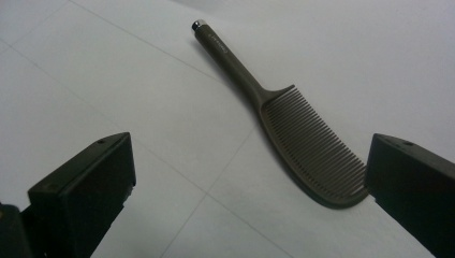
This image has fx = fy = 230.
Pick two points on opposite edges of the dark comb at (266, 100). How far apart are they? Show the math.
Physical span ≈ 21.8 cm
Edge pixels: (196, 21), (356, 202)
Span in pixels = √((356 − 196)² + (202 − 21)²) = 242 px
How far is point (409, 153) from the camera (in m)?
0.074
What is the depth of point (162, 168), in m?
0.200
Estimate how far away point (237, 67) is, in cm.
21.9
